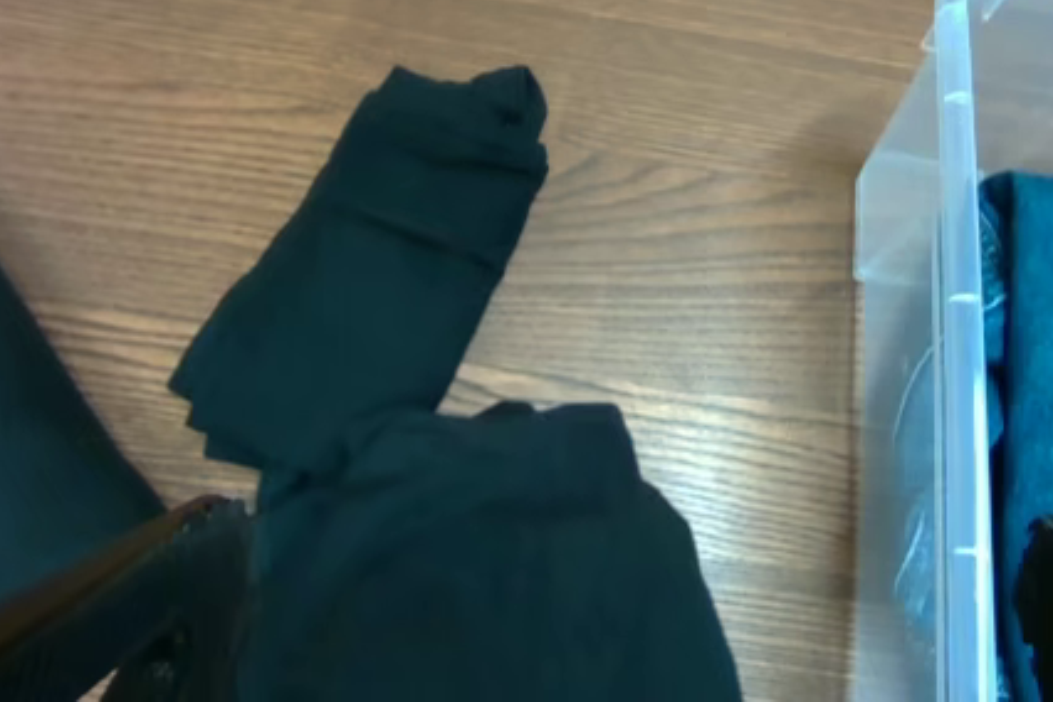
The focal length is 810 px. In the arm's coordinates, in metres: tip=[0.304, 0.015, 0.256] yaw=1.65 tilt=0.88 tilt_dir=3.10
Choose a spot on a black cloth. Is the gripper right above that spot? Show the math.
Black cloth: at (475, 562)
Spot straight below the gripper: (543, 590)
Error right in the picture ≈ -0.026 m
Error up in the picture ≈ 0.009 m
Picture right, in the arm's axes = (cos(yaw), sin(yaw)) = (cos(1.65), sin(1.65)) = (-0.079, 0.997)
Picture up, in the arm's axes = (-sin(yaw), cos(yaw)) = (-0.997, -0.079)
Move = error right · picture right + error up · picture up = -0.026 · (-0.079, 0.997) + 0.009 · (-0.997, -0.079) = (-0.007, -0.027) m
New position = tip + move = (0.304, 0.015) + (-0.007, -0.027) = (0.297, -0.012) m
Distance to move = √((-0.007)² + (-0.027)²) = 0.028 m
Lined up (within 0.02 m)? 0.028 ≥ 0.02, so no
